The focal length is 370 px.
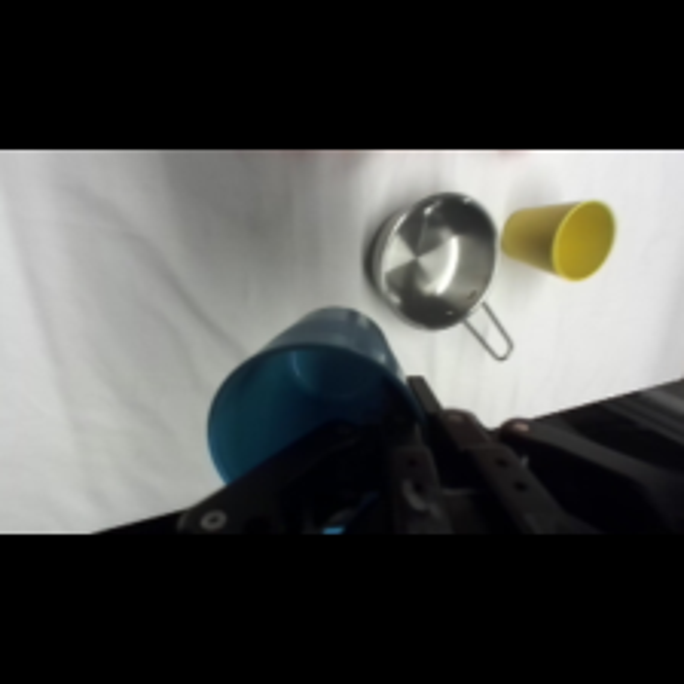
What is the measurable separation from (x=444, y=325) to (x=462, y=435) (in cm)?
29.2

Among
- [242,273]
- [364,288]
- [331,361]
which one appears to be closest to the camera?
[331,361]

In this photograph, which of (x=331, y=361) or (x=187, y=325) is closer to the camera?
(x=331, y=361)

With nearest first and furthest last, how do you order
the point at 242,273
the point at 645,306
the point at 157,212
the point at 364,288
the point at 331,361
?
the point at 331,361 < the point at 157,212 < the point at 242,273 < the point at 364,288 < the point at 645,306

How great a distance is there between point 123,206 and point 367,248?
0.22 m

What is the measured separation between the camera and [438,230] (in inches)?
15.71

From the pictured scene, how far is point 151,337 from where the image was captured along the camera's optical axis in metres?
0.34

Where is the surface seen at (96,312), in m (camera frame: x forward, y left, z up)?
(0.321, 0.215, 0.029)

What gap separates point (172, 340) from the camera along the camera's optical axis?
0.35m

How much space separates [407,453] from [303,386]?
0.11 meters

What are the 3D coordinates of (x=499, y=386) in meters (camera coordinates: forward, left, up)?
(0.517, -0.218, -0.056)

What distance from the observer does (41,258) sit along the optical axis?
295mm

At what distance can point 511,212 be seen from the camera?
1.400ft

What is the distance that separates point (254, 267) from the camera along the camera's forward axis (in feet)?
1.15

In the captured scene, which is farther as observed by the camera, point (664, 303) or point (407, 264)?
point (664, 303)

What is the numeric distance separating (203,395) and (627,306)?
60.2 centimetres

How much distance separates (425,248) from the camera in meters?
0.40

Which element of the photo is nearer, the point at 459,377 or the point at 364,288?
the point at 364,288

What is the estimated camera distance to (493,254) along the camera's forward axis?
39.6 cm

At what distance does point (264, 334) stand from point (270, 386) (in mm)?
213

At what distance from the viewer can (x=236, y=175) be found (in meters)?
0.32

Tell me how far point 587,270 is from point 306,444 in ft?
1.37

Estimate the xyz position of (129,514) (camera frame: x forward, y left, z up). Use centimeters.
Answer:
(40.2, 23.2, -18.3)
